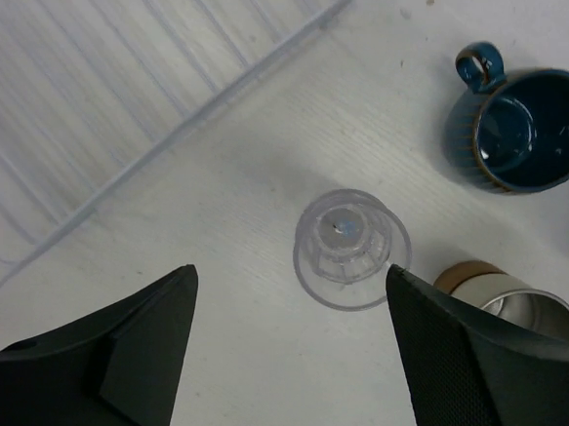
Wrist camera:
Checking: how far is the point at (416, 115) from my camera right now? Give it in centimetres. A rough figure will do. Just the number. 29
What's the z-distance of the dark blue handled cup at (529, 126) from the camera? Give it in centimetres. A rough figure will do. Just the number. 29
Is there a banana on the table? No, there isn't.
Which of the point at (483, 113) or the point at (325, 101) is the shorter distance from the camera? point at (483, 113)
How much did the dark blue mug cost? Can't tell from the photo.
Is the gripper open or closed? The gripper is open.
